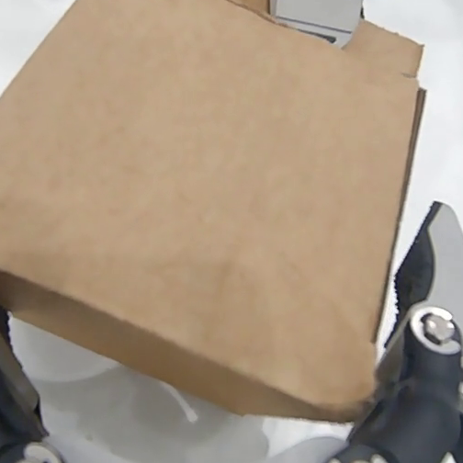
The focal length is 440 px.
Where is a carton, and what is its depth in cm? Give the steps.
Location: (189, 173)
Edge pixels: (9, 84), (389, 260)
Size in the image = sqrt((389 - 9)^2 + (260 - 84)^2) = 419 px
True size ≈ 8.4 cm
Distance from the camera = focal length * true size / size in the image = 440 * 8.4 / 419 = 8.8 cm
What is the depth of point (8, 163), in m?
0.079
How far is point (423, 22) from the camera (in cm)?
24.4
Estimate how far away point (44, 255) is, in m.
0.075
